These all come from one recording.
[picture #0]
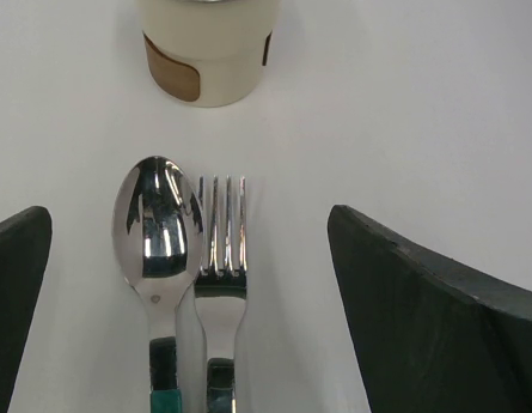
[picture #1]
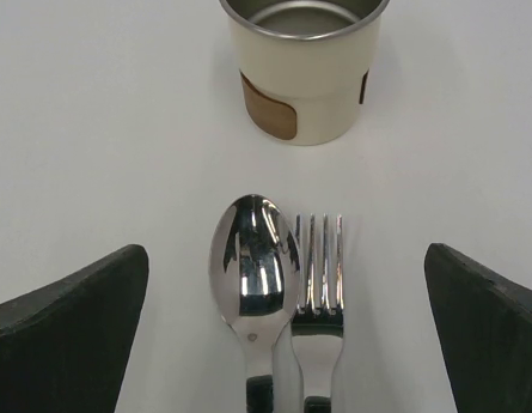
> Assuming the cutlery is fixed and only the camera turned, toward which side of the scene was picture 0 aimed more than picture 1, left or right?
right
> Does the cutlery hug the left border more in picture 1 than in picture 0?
no
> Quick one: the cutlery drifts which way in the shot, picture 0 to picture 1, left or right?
right
